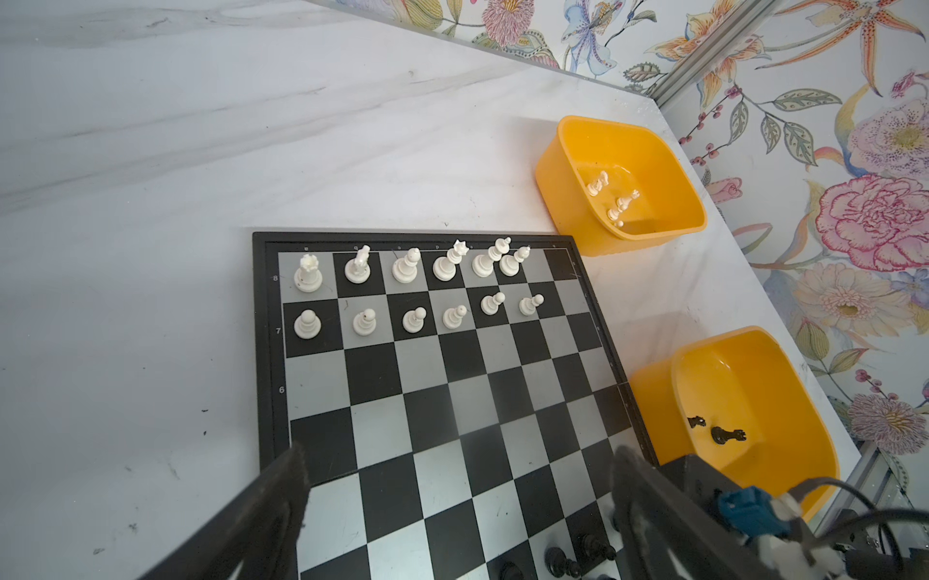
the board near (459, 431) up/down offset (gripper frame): 11 centimetres down.
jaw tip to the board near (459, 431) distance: 15 centimetres.
